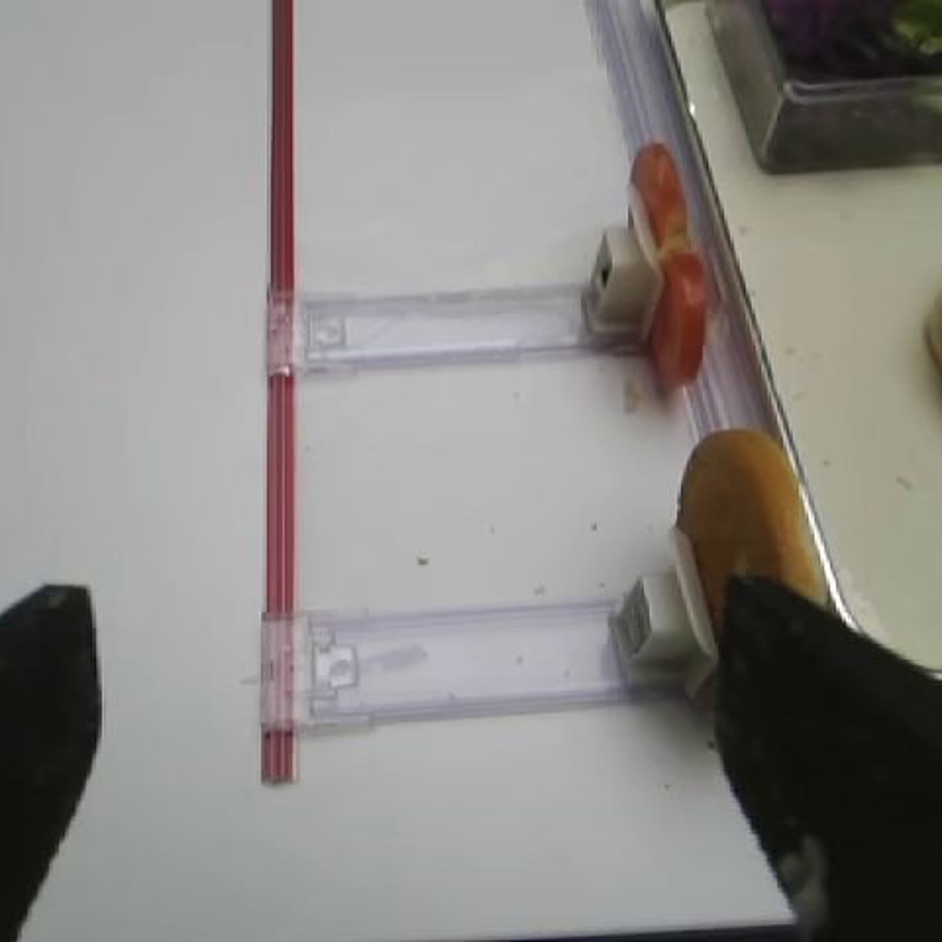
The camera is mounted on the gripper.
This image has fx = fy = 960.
- For alignment with the tomato slice near 678,338, what lateral step should the arm take (cm)? Return JSON. Use signs: + is right.
- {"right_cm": 9.7}
- How far should I advance the hand so its fingertips are level with the tomato slice near 678,338 (cm)? Return JSON.
- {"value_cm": 21.8}
